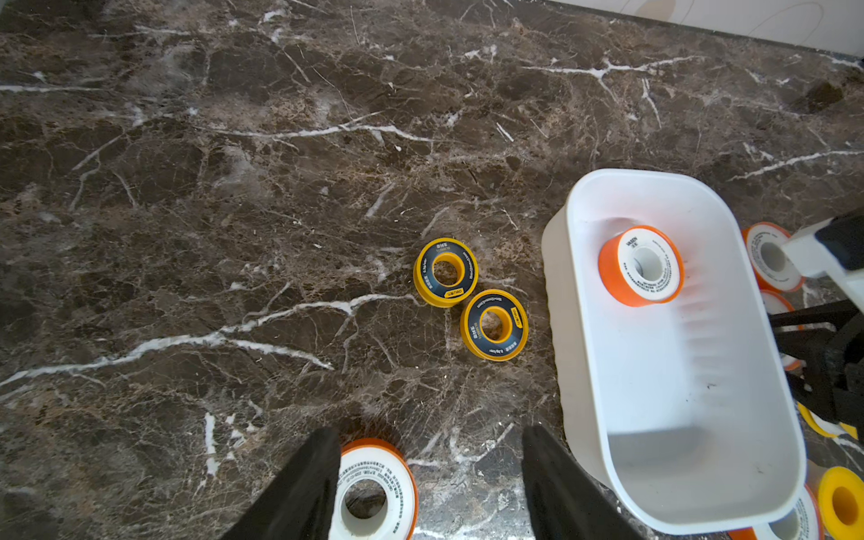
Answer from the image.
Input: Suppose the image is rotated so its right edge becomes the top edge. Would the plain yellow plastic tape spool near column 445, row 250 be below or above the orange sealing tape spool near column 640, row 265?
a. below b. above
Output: a
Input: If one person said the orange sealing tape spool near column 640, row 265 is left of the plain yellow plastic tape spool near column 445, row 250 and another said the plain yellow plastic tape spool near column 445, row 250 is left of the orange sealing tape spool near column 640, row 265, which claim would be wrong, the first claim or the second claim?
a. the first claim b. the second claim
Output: a
